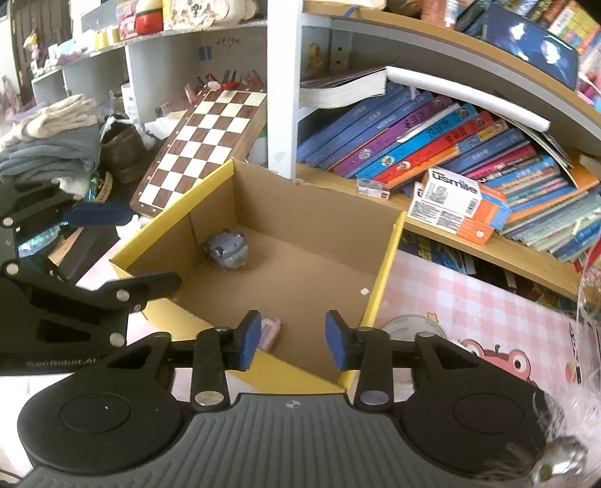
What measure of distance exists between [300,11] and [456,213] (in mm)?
357

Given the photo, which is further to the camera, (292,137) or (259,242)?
(259,242)

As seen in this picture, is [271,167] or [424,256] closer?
[271,167]

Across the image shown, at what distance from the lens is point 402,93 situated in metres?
0.347

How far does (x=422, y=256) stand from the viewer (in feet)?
1.570

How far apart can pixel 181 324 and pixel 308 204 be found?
21.4 centimetres

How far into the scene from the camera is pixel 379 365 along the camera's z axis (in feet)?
0.234

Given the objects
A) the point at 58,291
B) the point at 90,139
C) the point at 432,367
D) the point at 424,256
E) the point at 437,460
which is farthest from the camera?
the point at 424,256

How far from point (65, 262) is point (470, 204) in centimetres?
65.0

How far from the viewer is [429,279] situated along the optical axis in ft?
1.249

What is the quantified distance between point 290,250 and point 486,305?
1.048ft

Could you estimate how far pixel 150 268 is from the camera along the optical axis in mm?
284

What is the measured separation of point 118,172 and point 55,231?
0.513ft

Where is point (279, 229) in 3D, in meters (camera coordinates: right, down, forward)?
(-0.017, -0.029, 0.408)

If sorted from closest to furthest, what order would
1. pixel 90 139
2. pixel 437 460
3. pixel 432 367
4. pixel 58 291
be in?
pixel 437 460 < pixel 432 367 < pixel 58 291 < pixel 90 139

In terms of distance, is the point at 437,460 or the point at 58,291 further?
the point at 58,291

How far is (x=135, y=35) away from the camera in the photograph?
394mm

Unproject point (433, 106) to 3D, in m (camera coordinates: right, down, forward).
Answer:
(0.210, -0.212, 0.336)

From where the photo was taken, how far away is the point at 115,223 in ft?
0.541

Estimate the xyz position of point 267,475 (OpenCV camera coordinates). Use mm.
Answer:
(-4, 38, 36)

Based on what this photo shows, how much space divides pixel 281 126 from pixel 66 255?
412 millimetres

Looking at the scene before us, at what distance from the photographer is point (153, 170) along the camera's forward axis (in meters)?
0.422

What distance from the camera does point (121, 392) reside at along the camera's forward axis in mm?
52
